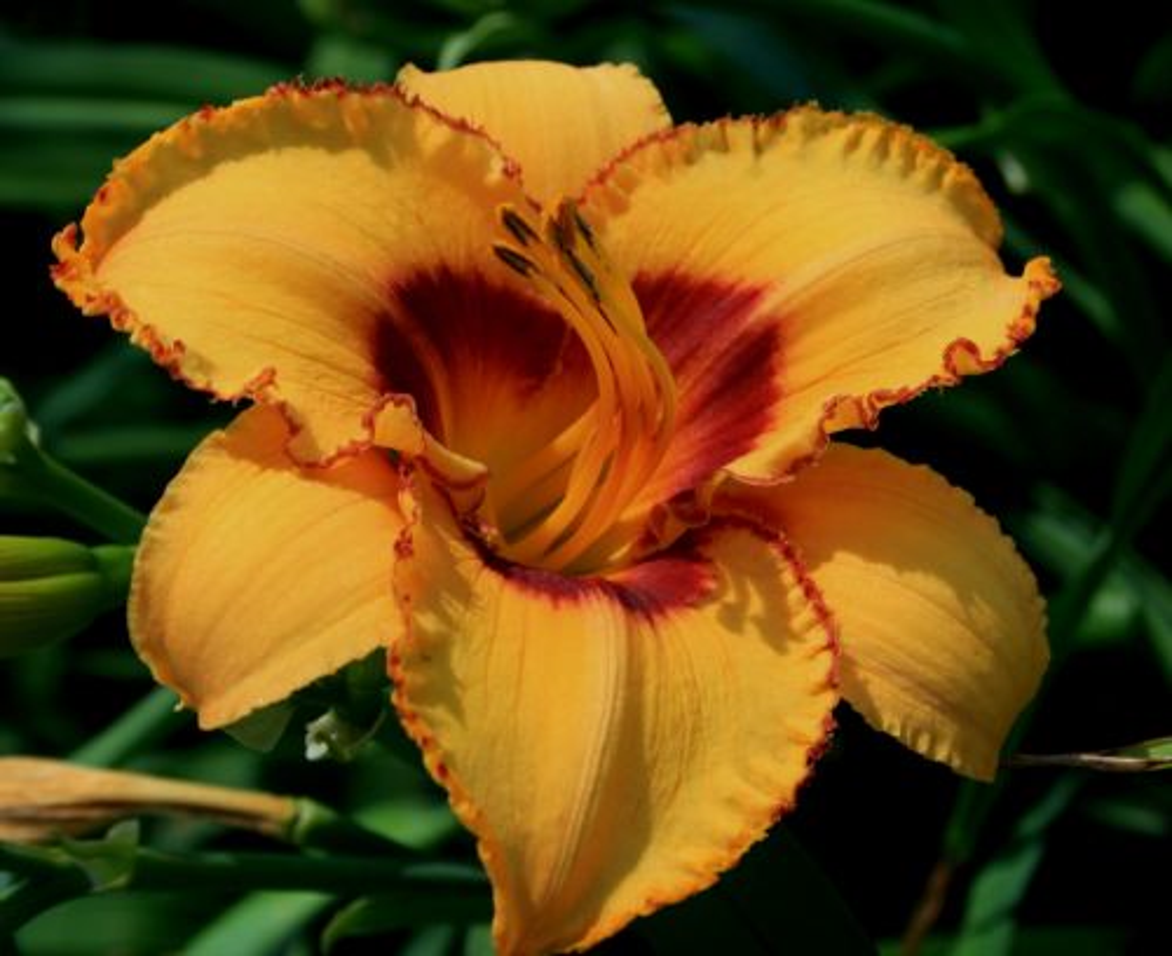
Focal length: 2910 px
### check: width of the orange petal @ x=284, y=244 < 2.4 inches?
Yes.

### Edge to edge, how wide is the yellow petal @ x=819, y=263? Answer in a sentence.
I'd put it at 2.0 inches.

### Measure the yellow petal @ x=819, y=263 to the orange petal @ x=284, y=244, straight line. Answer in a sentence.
I'd say 2.9 inches.

